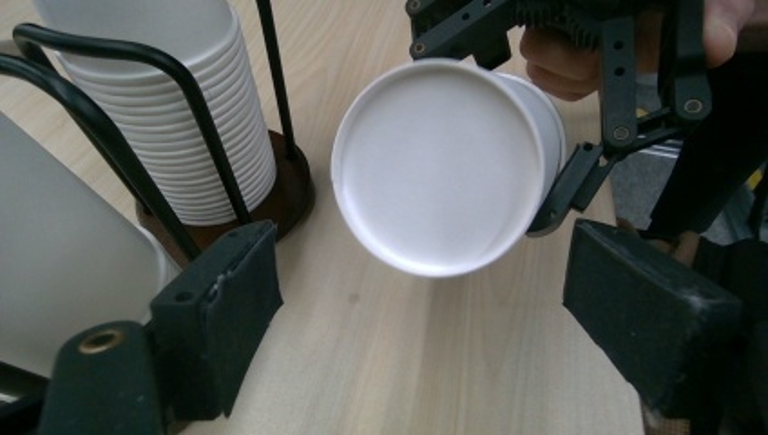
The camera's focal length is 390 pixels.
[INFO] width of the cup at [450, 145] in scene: 5.3 centimetres
